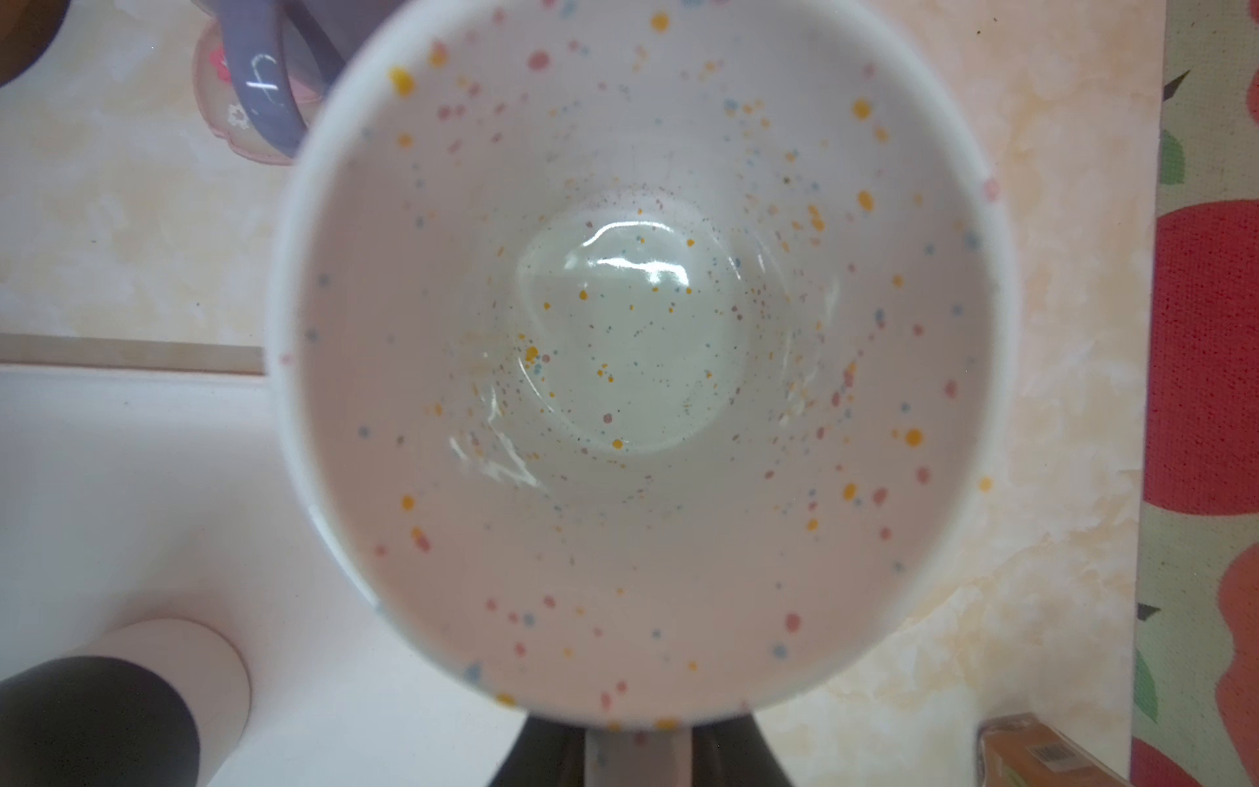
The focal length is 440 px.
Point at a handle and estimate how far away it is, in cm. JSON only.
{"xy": [627, 758], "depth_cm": 6.1}
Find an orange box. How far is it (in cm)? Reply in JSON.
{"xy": [1029, 755], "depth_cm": 21.9}
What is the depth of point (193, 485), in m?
0.186
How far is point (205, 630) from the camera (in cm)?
17.8
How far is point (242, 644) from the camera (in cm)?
18.8
